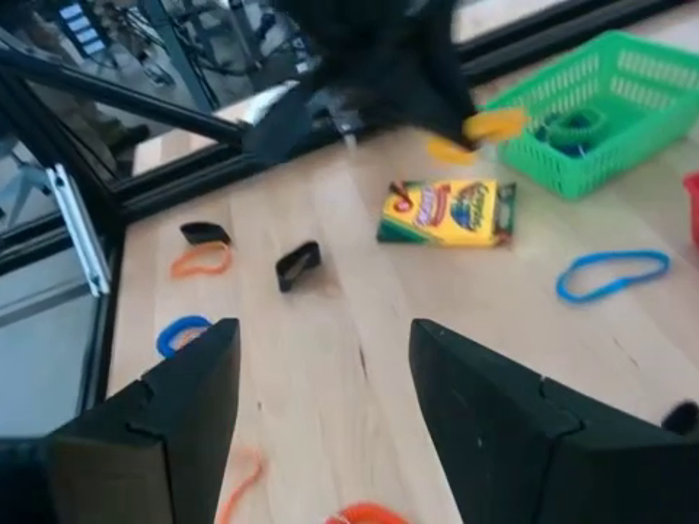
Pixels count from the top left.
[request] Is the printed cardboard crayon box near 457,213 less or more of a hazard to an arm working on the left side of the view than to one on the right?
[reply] Less.
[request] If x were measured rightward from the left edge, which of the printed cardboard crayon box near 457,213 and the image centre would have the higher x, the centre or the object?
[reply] The object.
